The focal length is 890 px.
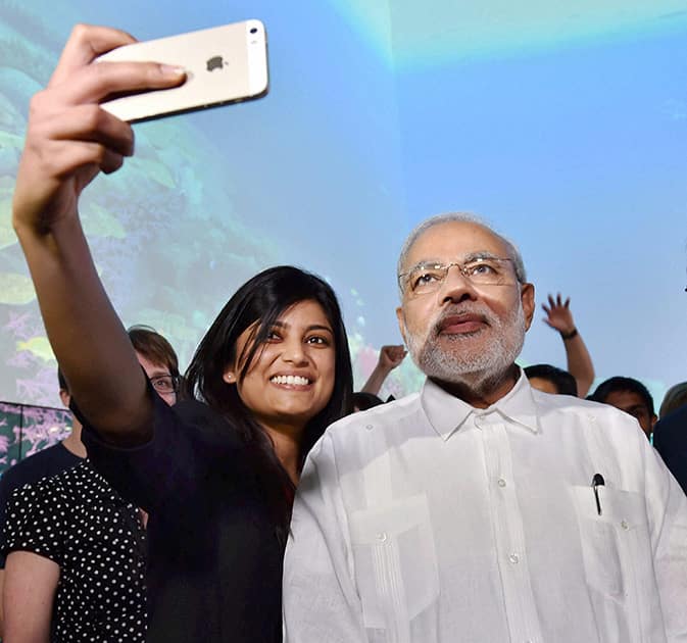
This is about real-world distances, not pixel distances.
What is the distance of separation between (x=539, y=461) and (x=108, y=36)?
934 mm

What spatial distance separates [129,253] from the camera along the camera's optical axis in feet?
13.2

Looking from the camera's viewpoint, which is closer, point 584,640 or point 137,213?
point 584,640

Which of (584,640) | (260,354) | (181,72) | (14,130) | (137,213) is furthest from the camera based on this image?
(137,213)

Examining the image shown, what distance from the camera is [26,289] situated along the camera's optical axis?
10.8 feet

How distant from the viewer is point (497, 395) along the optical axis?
5.09 ft

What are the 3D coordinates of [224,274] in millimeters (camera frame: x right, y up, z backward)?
(-625, 249, -4660)

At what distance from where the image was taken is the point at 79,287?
2.88 feet

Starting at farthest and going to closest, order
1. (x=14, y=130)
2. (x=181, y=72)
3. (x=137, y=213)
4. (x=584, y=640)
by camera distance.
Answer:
1. (x=137, y=213)
2. (x=14, y=130)
3. (x=584, y=640)
4. (x=181, y=72)

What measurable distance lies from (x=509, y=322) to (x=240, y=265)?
3.32 meters

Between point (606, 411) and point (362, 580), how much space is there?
505mm

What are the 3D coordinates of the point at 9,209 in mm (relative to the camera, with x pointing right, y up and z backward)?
(-1237, 414, -3297)

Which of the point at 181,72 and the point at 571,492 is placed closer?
the point at 181,72

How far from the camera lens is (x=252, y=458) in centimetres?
143

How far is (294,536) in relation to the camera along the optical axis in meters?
1.34

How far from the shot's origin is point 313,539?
1336 mm

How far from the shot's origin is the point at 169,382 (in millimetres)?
2275

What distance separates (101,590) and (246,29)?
116 centimetres

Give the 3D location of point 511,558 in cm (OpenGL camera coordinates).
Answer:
(25, -35, -131)

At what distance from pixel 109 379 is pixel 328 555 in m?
0.54

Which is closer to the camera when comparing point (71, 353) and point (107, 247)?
point (71, 353)

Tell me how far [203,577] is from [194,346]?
3144mm

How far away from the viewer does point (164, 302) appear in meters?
4.20
